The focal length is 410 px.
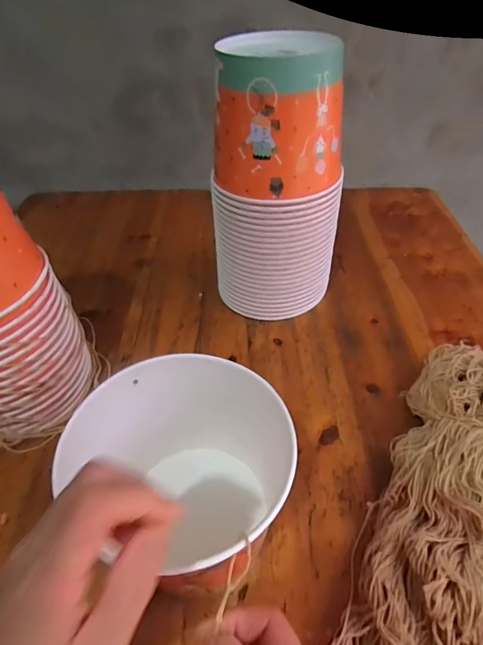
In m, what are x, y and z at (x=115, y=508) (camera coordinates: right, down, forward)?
(-0.052, 0.077, 0.168)

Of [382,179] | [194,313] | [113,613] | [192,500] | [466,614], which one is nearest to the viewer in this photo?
[113,613]

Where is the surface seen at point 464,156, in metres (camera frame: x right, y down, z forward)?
(0.474, -0.352, 0.864)

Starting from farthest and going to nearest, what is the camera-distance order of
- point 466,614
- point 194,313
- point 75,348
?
point 194,313
point 75,348
point 466,614

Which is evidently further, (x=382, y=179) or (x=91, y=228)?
(x=382, y=179)

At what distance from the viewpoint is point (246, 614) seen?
0.781 feet

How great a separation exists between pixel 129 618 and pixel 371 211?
753 mm

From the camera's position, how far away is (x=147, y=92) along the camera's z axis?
0.778 metres

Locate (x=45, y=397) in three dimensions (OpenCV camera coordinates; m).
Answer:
(-0.209, 0.080, 0.433)

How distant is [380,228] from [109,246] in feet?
1.573

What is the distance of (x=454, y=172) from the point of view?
88.2cm

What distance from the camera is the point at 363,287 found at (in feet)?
2.001

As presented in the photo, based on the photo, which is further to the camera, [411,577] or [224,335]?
[224,335]

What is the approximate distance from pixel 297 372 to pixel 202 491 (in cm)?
18.2

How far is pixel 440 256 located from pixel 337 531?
1.609ft

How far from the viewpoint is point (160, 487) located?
39.4 centimetres

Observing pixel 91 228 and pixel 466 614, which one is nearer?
pixel 466 614

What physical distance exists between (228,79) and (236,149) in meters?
0.066

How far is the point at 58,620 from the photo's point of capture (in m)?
0.157

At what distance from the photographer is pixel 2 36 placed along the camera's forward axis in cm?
71.9

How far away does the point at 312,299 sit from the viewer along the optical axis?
1.897 ft

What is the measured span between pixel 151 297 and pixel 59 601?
0.483m

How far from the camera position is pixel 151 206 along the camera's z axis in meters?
0.807
